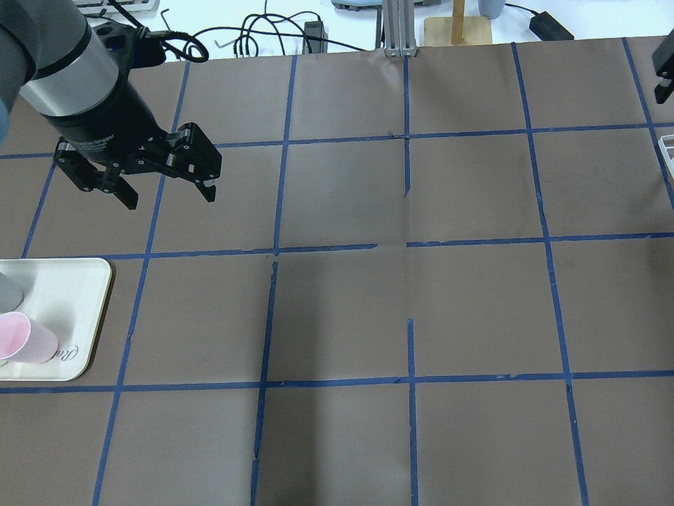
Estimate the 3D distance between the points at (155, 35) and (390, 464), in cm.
62.8
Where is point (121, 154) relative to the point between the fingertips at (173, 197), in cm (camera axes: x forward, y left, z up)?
-12.1, -1.0, 2.6
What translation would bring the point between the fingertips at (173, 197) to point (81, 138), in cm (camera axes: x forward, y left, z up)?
-14.5, 1.2, 3.4
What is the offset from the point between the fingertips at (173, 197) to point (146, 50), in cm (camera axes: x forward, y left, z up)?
-9.8, -2.0, 12.9
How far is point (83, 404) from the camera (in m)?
0.800
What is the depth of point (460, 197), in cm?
91.6
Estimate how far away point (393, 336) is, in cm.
81.6
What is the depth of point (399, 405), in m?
0.769
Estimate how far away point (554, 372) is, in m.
0.778
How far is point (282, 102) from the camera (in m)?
1.038
